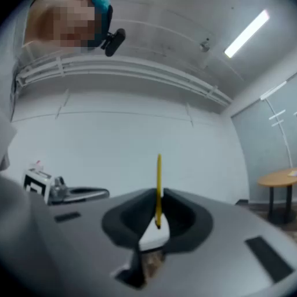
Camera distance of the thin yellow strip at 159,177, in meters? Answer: About 0.104 meters
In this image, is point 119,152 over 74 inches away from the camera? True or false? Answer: False
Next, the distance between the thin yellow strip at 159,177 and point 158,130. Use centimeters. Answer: About 132.9 centimeters
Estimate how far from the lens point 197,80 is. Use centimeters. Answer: About 123.1 centimeters
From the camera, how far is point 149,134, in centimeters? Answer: About 132.1 centimeters
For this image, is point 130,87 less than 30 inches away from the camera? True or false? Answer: False
